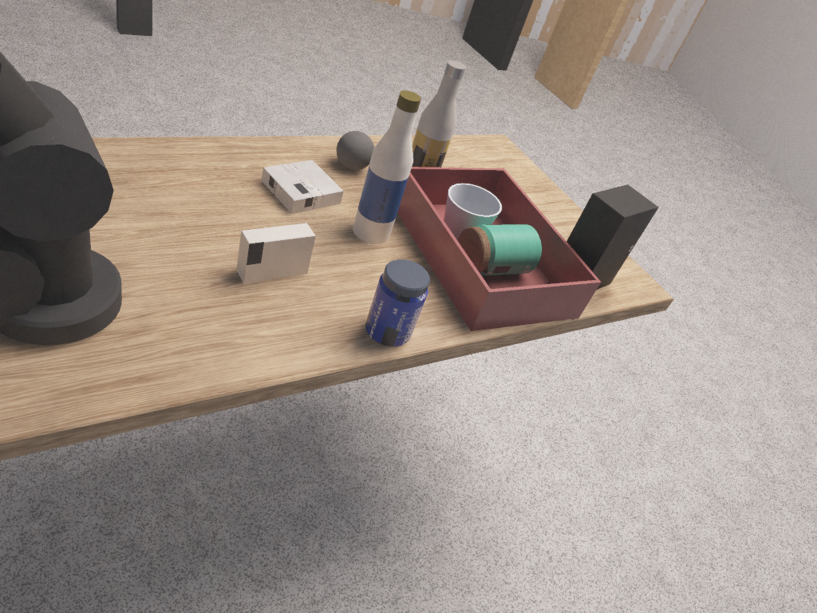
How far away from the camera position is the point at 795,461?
1954mm

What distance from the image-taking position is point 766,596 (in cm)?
156.4

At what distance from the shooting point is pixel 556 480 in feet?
5.414

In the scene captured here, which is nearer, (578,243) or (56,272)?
(56,272)

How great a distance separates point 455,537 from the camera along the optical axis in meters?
1.453

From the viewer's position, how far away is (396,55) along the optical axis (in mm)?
3505

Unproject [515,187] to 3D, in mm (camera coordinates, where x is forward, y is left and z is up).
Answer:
(1094, -184, 203)

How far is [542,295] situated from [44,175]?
2.044 feet

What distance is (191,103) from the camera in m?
2.539

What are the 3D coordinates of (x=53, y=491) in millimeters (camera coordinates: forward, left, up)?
(1286, 713, -371)

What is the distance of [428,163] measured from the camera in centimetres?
107.4

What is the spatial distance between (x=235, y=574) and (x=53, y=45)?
233.1 cm

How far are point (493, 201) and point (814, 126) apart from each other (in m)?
3.327

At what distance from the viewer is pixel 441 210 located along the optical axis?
3.634 ft

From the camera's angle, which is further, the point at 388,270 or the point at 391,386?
the point at 391,386

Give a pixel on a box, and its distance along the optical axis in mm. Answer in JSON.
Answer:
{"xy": [610, 230], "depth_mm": 949}

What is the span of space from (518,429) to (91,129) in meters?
1.761

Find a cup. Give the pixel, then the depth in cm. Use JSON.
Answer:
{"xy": [472, 203], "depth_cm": 106.1}

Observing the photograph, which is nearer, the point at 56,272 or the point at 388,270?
the point at 56,272
